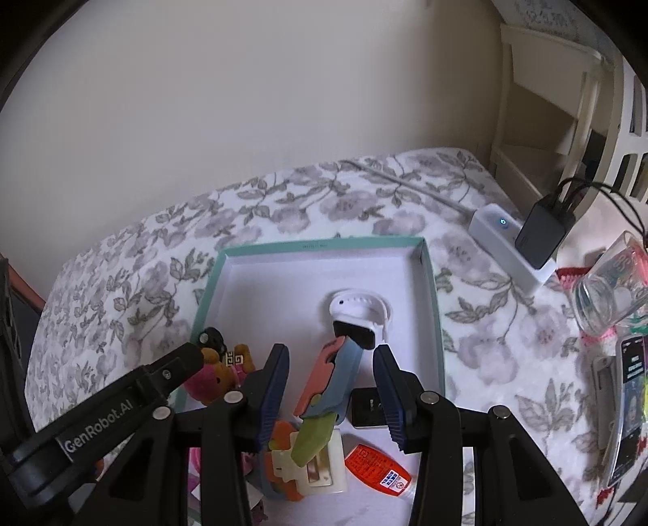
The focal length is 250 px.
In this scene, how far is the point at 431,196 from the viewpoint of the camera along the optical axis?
309 mm

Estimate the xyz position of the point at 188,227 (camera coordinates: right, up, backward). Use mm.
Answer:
(-242, 101, -376)

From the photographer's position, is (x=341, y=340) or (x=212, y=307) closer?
(x=341, y=340)

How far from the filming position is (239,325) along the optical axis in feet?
0.82

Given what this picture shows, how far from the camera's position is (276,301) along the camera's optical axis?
0.850ft

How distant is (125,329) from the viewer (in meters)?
0.28

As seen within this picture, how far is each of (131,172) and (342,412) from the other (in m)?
0.59

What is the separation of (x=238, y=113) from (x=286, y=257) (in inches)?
11.33

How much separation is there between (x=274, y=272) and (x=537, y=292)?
30.6 cm

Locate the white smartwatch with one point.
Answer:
(358, 319)

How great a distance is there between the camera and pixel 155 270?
0.34 metres

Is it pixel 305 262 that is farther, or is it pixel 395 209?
pixel 395 209

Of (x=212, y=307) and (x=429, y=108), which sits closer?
(x=212, y=307)

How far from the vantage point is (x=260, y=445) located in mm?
61

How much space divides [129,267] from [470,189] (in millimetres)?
603

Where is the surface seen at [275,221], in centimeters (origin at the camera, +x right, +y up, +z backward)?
(-7.4, 8.9, -33.4)

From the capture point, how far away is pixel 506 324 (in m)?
0.20

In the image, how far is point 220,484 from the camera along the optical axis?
0.04 meters
